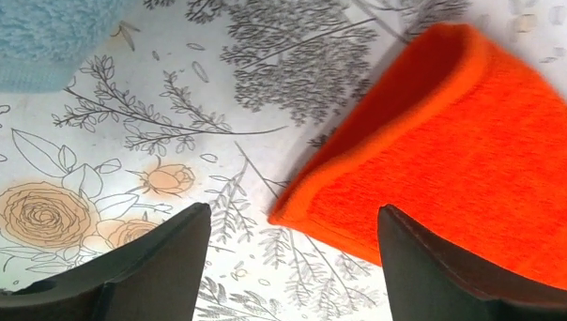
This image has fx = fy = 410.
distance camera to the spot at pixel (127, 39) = 5.5 in
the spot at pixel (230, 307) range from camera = 9.4 in
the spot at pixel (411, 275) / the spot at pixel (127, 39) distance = 4.7 in
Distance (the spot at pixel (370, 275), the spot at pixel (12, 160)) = 7.5 in
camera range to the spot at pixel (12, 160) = 6.4 in
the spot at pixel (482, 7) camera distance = 6.0 in
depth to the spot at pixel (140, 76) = 5.9 in
